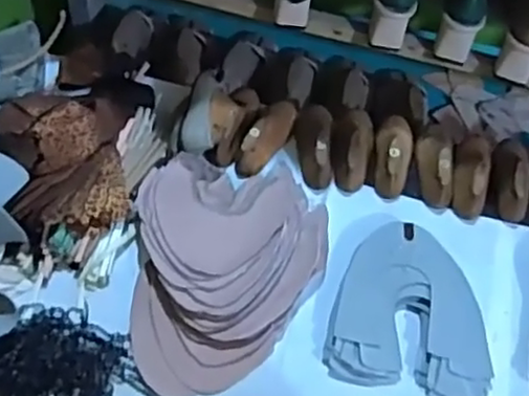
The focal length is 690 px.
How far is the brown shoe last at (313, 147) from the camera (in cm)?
95.2
